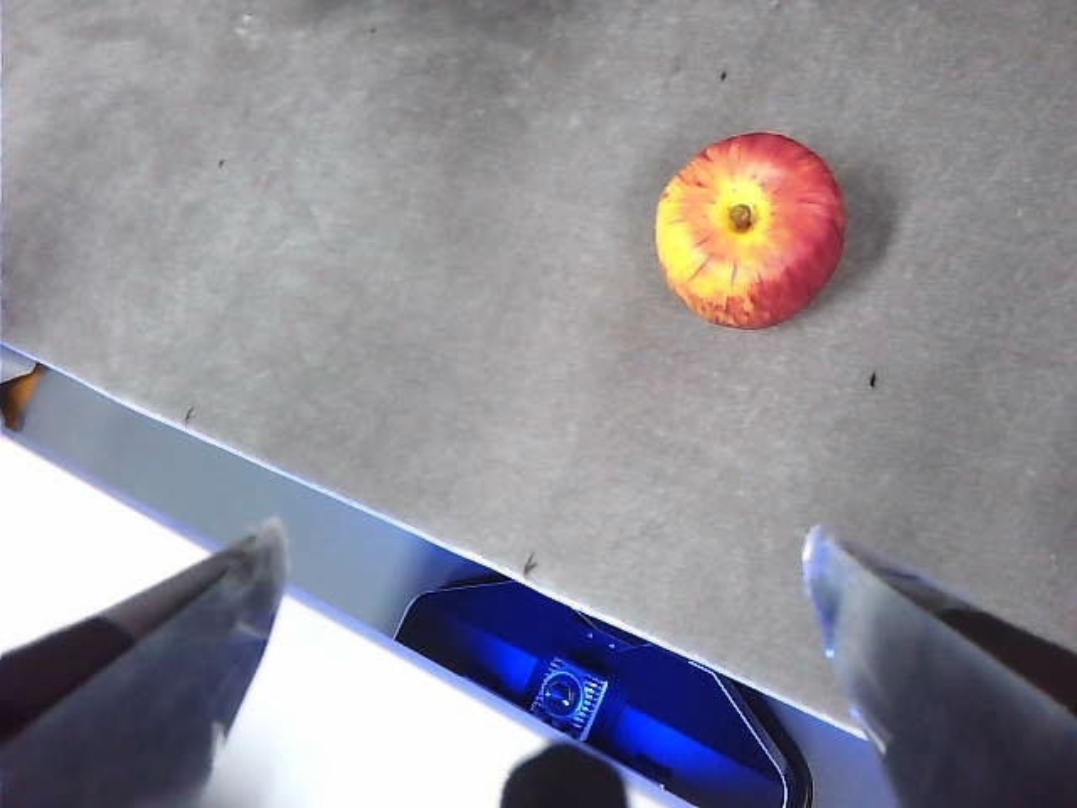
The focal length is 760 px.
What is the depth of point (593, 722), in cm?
90.0
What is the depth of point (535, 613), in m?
0.985
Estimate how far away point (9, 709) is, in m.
0.073
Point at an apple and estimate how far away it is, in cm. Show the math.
Pixel: (749, 223)
Edge pixels: (750, 133), (750, 327)
Size in pixels = 327 - 133 = 194 px
Actual size ≈ 7.1 cm
Depth = focal length · actual size / size in pixels = 760 · 7.1 / 194 = 27.8 cm
